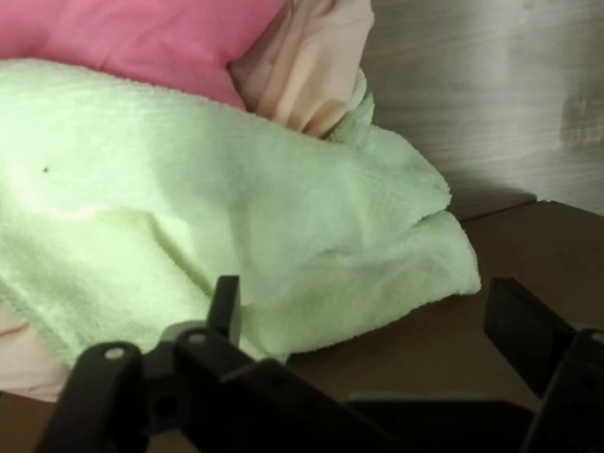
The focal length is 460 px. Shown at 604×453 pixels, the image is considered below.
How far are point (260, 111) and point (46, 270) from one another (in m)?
0.098

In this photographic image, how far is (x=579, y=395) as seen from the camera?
9.0 centimetres

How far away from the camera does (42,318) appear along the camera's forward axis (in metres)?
0.161

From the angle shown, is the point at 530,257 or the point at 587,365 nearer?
the point at 587,365

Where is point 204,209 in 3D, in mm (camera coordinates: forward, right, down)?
(164, -35, -6)

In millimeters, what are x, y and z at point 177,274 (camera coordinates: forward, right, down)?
(166, -45, 17)

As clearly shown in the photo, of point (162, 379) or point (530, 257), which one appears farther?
point (530, 257)

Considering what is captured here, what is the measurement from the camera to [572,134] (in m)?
0.385

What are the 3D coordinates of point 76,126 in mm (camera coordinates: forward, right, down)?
(149, -75, -33)

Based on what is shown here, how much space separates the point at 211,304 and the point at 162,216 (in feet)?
0.153

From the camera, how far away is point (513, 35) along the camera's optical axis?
344mm

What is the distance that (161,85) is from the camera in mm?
161

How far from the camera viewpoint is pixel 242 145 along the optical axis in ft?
0.540

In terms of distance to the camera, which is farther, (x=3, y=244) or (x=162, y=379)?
(x=3, y=244)

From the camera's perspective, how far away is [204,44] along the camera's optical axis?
169mm

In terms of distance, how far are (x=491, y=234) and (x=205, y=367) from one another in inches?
11.86

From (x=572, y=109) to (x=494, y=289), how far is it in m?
0.290

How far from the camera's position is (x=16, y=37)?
0.157m

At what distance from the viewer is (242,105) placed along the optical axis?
17.6cm

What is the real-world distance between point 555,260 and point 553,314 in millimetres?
195

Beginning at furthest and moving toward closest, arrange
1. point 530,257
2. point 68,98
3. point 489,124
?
point 489,124 > point 530,257 > point 68,98

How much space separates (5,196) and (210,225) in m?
0.069

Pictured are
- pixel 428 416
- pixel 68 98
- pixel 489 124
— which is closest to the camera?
pixel 428 416
